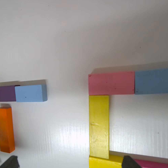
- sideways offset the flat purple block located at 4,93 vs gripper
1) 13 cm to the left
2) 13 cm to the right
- 1) 13 cm to the left
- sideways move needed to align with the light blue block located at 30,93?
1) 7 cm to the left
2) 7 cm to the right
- 1) 7 cm to the left
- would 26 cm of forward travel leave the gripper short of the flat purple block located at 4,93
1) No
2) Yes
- 1) No
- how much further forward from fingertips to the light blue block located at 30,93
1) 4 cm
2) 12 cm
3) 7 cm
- 2) 12 cm
